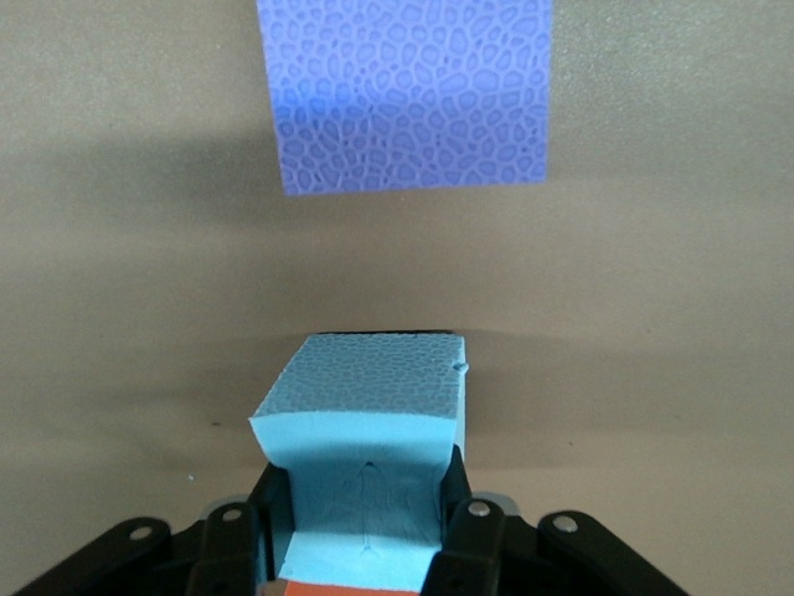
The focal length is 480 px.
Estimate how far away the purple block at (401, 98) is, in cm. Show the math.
Actual size ≈ 8.4 cm
Endpoints: (269, 98), (547, 98)
Size in the image = 547 - 269 = 278 px
Distance from the camera = focal length · actual size / size in the image = 480 · 8.4 / 278 = 14.5 cm
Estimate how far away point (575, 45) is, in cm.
14.5
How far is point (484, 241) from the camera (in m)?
0.169
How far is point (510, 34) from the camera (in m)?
0.135
